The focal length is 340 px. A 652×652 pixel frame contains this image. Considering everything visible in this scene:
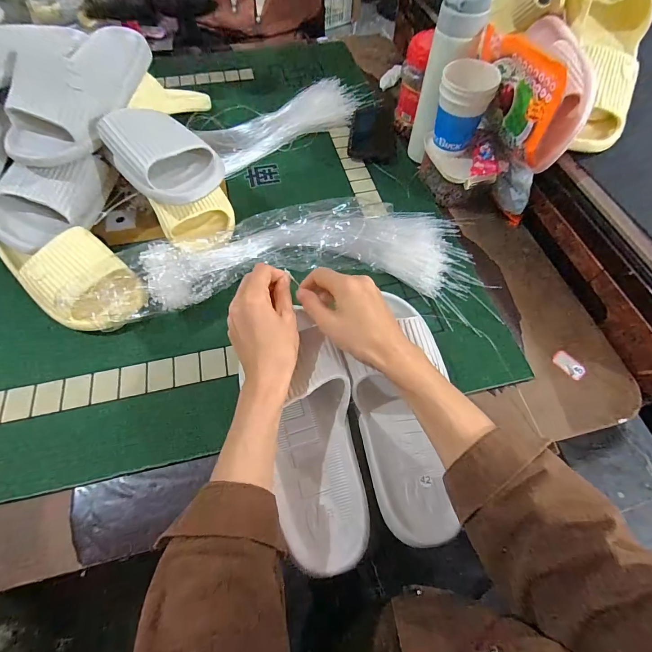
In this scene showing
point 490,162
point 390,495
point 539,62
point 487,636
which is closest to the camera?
point 487,636

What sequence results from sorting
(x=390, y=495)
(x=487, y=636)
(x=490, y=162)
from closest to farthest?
(x=487, y=636), (x=390, y=495), (x=490, y=162)

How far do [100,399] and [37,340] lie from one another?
0.17m

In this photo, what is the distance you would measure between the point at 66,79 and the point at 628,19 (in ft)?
2.46

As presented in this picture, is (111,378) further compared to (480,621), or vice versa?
(111,378)

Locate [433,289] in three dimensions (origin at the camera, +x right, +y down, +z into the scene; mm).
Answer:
(142, -48, 456)

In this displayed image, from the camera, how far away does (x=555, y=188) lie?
483 millimetres

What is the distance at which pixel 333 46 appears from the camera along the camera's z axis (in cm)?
77.6

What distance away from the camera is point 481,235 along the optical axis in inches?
20.97

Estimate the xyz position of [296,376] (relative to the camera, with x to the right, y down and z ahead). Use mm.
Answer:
(-30, 51, 347)

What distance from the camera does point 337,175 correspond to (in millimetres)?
593

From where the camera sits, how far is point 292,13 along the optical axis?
3.004 feet

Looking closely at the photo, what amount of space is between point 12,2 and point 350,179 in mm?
1197

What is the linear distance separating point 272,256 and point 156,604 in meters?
0.38

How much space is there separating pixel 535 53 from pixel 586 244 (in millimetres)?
236

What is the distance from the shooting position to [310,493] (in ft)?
1.09

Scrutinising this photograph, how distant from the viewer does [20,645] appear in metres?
0.38

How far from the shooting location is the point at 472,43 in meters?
0.46

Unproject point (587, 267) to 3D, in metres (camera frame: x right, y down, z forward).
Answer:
(0.348, -0.078, 0.459)

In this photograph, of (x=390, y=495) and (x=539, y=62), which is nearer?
(x=390, y=495)

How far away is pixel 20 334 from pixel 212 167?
347mm

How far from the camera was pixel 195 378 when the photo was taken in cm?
40.6

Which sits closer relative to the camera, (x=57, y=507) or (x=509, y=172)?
(x=57, y=507)
